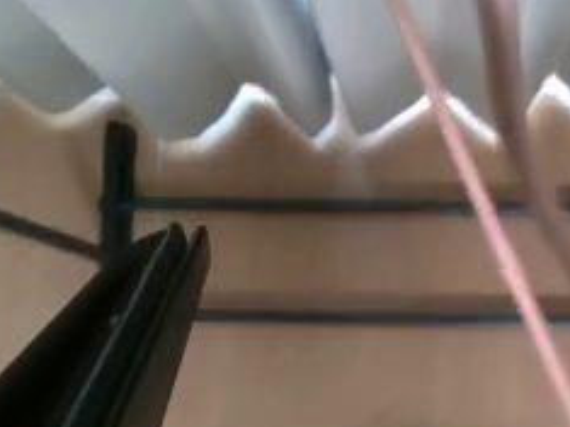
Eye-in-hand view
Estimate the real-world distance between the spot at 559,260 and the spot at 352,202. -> Roughly 31.7 cm.
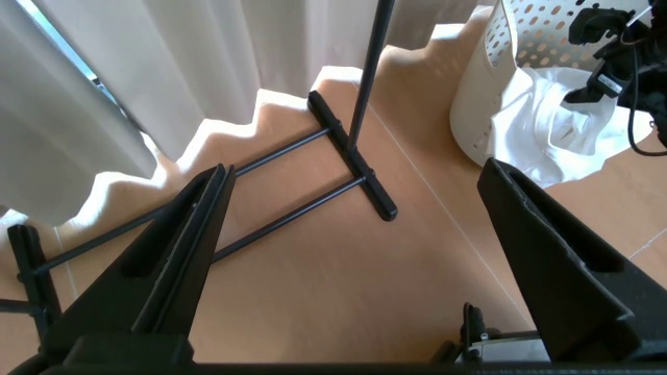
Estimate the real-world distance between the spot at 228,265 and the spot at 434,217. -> Roughly 51.2 cm.
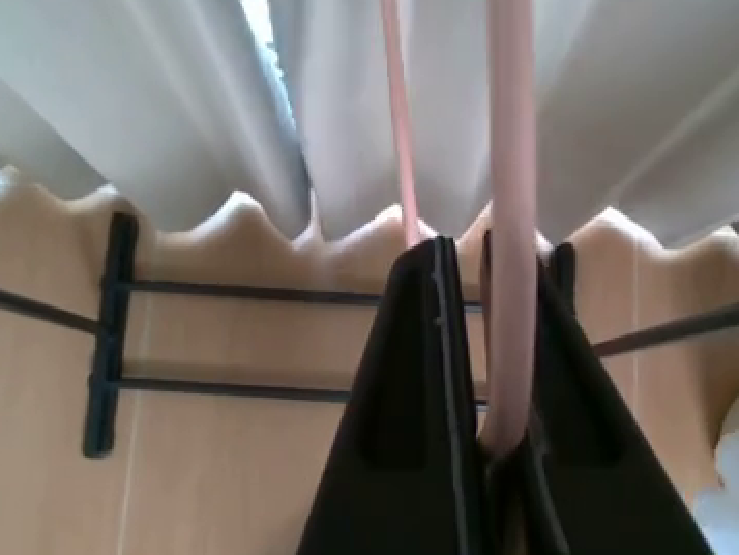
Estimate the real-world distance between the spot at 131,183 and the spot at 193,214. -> Roughly 20.9 cm.
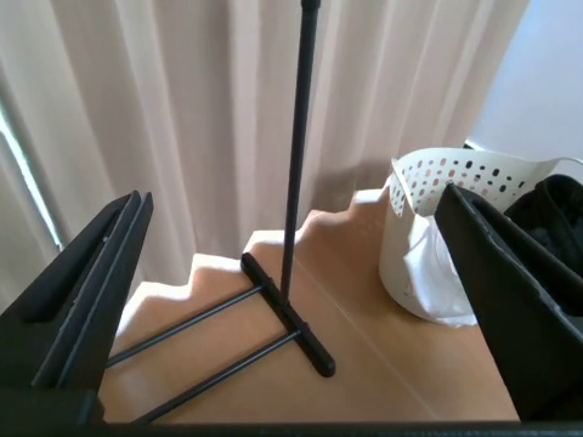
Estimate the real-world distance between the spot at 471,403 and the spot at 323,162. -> Roughly 71.5 cm.
